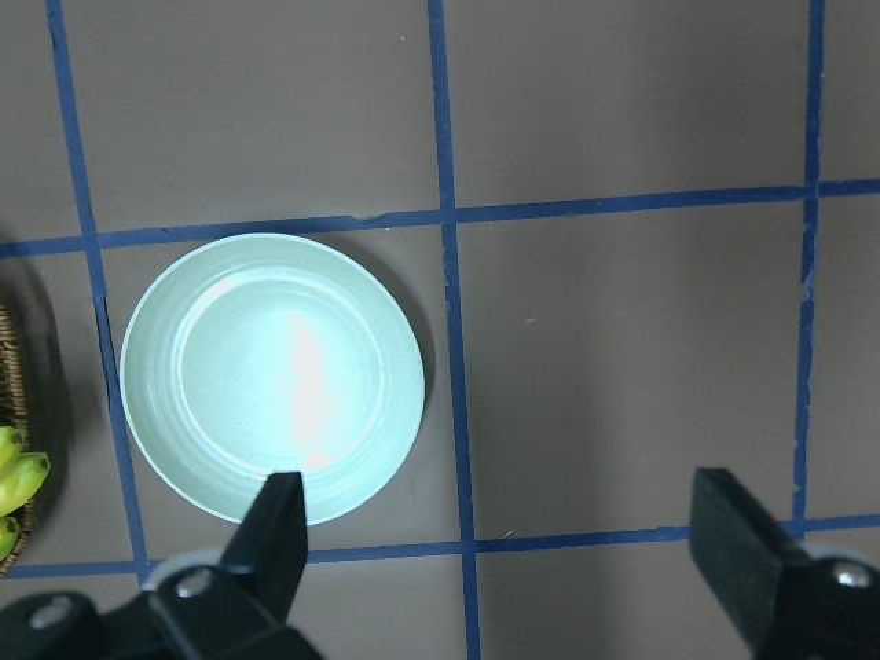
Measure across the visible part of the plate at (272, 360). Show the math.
True size ~ 19.9 cm
Edges: (120, 375), (424, 381)
Apparent size = sqrt((424 - 120)**2 + (381 - 375)**2) = 304 px
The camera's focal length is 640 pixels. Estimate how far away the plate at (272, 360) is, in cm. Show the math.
Depth = focal length * true size / apparent size = 640 * 19.9 / 304 = 41.9 cm
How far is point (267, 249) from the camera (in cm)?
41.4
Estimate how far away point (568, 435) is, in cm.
45.3
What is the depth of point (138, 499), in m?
0.460
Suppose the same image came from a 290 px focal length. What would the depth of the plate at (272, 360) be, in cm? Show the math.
Depth = focal length * true size / apparent size = 290 * 19.9 / 304 = 19.0 cm
